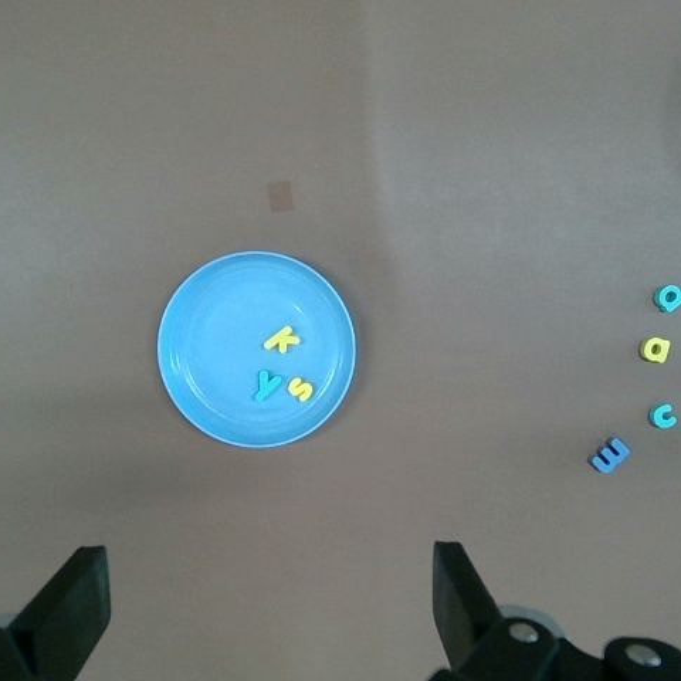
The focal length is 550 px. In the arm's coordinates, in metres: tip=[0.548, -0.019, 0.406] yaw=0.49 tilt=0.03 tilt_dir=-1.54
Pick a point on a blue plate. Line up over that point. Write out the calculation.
Blue plate: pixel (223, 315)
Spot straight below the gripper: (304, 361)
Offset right in the image ≈ -0.082 m
Offset up in the image ≈ 0.048 m
Image right, in the arm's axes = (cos(yaw), sin(yaw)) = (cos(0.49), sin(0.49)) = (0.882, 0.471)
Image up, in the arm's axes = (-sin(yaw), cos(yaw)) = (-0.471, 0.882)
Move = offset right · image right + offset up · image up = -0.082 · (0.882, 0.471) + 0.048 · (-0.471, 0.882) = (-0.095, 0.004) m
New position = tip + move = (0.548, -0.019) + (-0.095, 0.004) = (0.453, -0.015) m
Length of the move = √((-0.095)² + 0.004²) = 0.095 m
Already lined up (within 0.02 m)? 0.095 ≥ 0.02, so no
